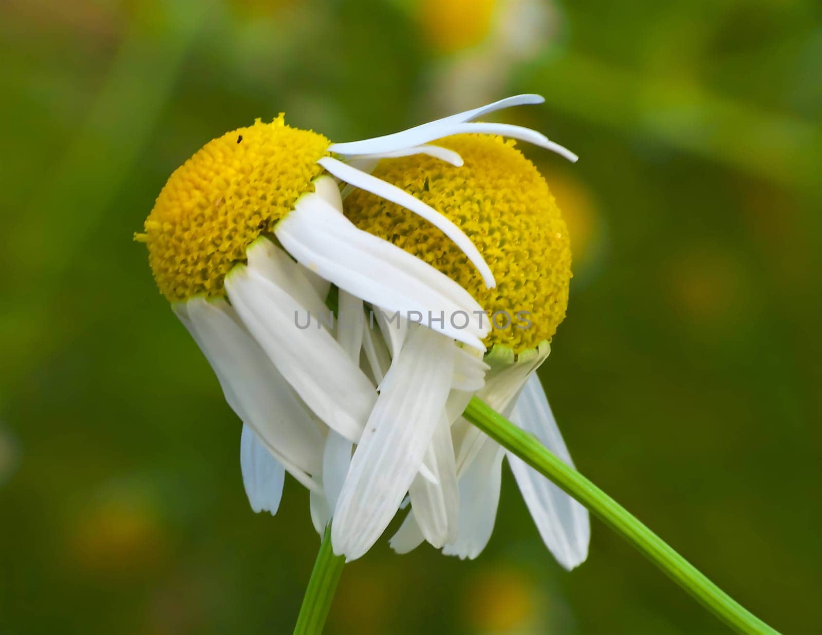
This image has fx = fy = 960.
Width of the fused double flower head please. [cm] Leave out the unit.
1.7
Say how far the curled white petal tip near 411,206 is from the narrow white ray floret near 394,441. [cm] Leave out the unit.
0.9
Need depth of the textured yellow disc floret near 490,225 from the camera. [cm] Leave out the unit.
3.8
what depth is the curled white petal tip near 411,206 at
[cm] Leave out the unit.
3.6
